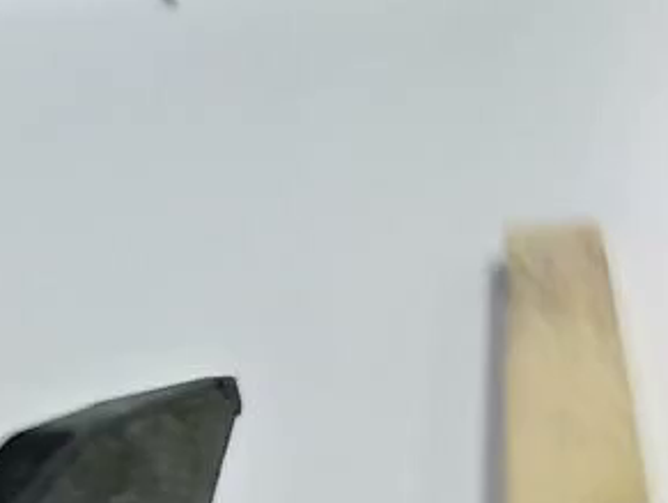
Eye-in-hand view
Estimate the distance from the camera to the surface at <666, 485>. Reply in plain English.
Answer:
Roughly 0.14 metres from the viewpoint.
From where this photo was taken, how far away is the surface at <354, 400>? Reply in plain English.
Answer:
0.18 metres, roughly.
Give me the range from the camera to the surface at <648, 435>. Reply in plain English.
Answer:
That's 0.15 metres.
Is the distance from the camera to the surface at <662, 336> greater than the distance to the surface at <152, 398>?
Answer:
yes
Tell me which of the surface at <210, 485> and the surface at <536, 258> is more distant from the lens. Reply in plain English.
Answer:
That would be the surface at <536, 258>.
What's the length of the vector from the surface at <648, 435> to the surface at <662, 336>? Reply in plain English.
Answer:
It comes to 0.03 metres.
